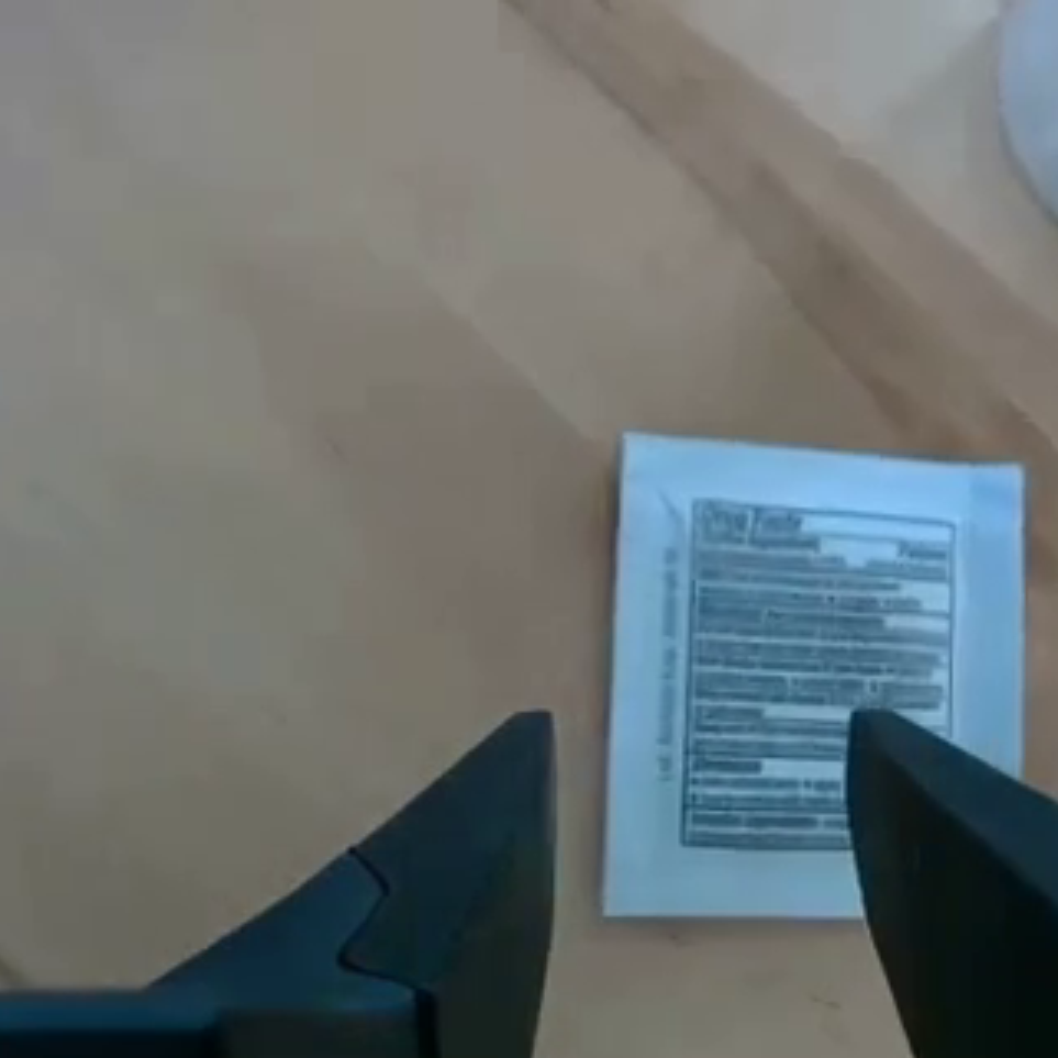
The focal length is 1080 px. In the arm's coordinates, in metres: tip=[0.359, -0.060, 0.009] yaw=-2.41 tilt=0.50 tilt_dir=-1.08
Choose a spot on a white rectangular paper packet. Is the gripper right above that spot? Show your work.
White rectangular paper packet: at (815, 565)
Spot straight below the gripper: (693, 762)
Error right in the image ~ 0.015 m
Error up in the image ~ 0.024 m
Image right, in the arm's axes = (cos(yaw), sin(yaw)) = (cos(-2.41), sin(-2.41)) = (-0.744, -0.668)
Image up, in the arm's axes = (-sin(yaw), cos(yaw)) = (0.668, -0.744)
Move = error right * image right + error up * image up = 0.015 * (-0.744, -0.668) + 0.024 * (0.668, -0.744) = (0.005, -0.028) m
Target = tip + move = (0.359, -0.060) + (0.005, -0.028) = (0.364, -0.088) m
Distance to move = sqrt(0.005**2 + (-0.028)**2) = 0.028 m
Lined up (within 0.02 m)? 0.028 >= 0.02, so no
